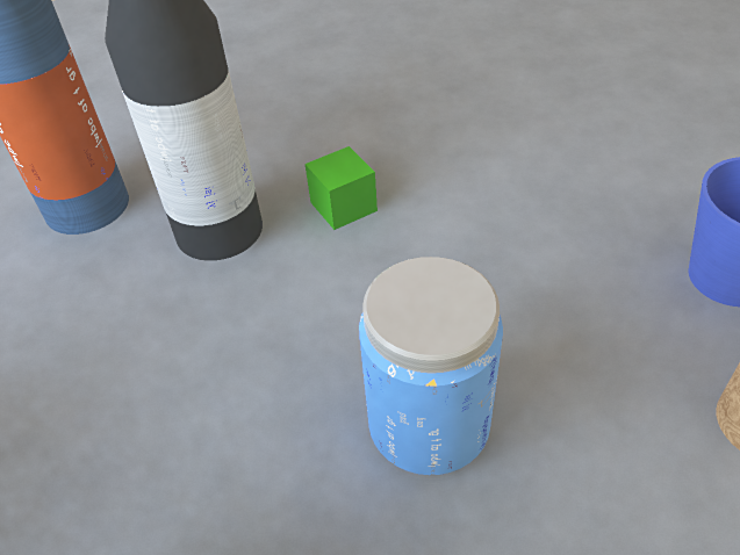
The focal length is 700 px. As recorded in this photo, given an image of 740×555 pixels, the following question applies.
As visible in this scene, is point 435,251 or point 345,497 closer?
point 345,497

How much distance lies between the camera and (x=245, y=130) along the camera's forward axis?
711 millimetres

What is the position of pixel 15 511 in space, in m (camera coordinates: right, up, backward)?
(-0.223, -0.147, -0.440)

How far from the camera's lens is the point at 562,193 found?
2.031 ft

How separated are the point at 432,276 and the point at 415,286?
12 millimetres

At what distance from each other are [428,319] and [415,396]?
0.138 feet

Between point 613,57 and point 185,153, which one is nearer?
point 185,153

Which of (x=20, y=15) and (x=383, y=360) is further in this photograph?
(x=20, y=15)

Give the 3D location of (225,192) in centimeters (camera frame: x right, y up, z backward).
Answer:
(-11.1, 6.6, -54.1)

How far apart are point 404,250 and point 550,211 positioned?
13.3cm

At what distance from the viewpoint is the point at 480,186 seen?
63.2 centimetres

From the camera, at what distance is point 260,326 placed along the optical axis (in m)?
0.53

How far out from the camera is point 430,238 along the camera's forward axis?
0.59m

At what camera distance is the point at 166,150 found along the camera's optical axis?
1.651 feet

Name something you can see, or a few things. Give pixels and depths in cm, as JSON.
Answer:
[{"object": "cube", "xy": [342, 187], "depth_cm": 57.5}, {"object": "jar", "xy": [430, 362], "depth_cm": 35.5}]

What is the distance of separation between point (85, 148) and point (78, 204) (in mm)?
53

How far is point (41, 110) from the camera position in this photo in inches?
20.81

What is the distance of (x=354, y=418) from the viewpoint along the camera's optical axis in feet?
1.55
